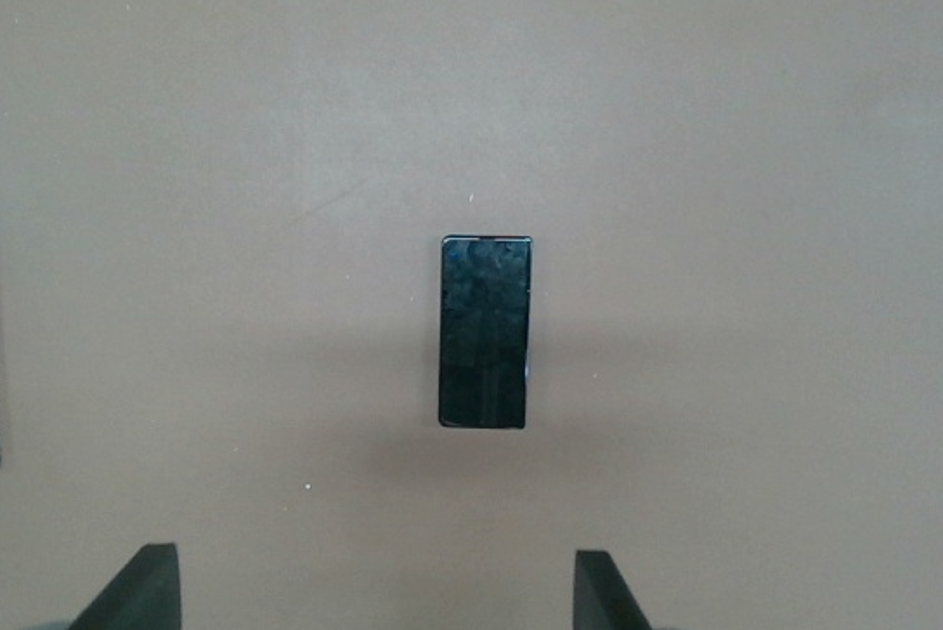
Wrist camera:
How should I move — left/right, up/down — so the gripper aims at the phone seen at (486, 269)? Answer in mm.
62 right / 56 up
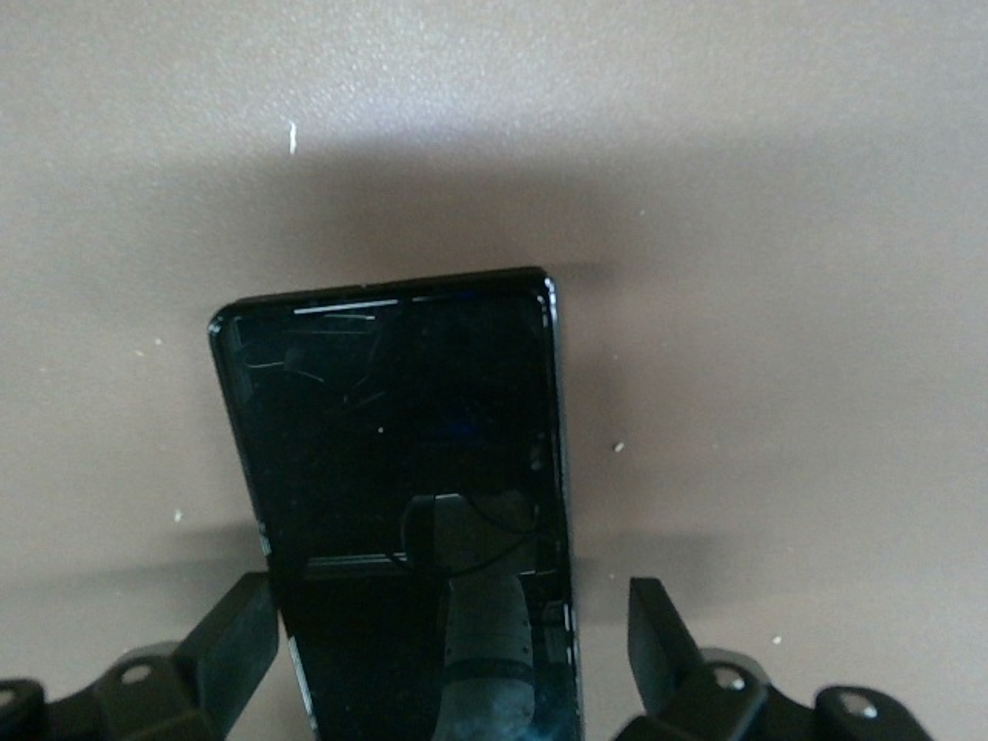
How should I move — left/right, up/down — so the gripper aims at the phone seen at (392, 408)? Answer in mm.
11 left / 57 up
